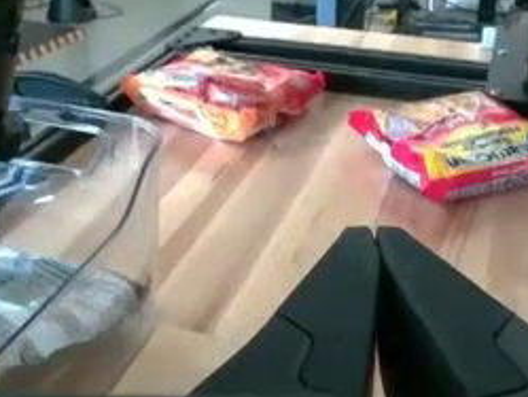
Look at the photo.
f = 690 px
From where this photo was taken, how far away is the packet at [225, 96]?
(1) 11.0 inches
(2) 42.8 inches
(3) 21.7 inches
Answer: 3
The packet at [225, 96]: how long?
(1) 3.6 inches
(2) 5.8 inches
Answer: 2
